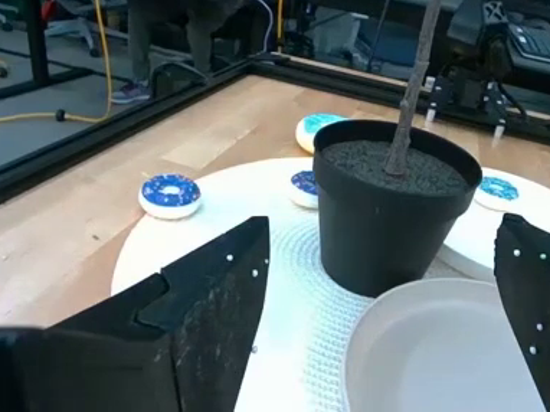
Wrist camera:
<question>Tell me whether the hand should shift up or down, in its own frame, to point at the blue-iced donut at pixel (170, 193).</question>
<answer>down</answer>
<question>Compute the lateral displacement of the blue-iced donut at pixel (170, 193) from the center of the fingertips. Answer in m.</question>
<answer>left by 0.154m</answer>
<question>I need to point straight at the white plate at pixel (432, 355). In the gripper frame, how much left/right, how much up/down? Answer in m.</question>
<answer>right by 0.047m, down by 0.164m</answer>
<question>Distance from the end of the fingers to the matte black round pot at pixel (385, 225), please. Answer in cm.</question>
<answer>19.4cm</answer>
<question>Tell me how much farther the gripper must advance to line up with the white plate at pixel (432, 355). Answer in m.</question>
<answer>0.139m</answer>
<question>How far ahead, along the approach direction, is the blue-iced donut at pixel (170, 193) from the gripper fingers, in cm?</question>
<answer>25.8cm</answer>
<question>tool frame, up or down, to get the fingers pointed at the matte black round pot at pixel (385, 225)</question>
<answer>down</answer>
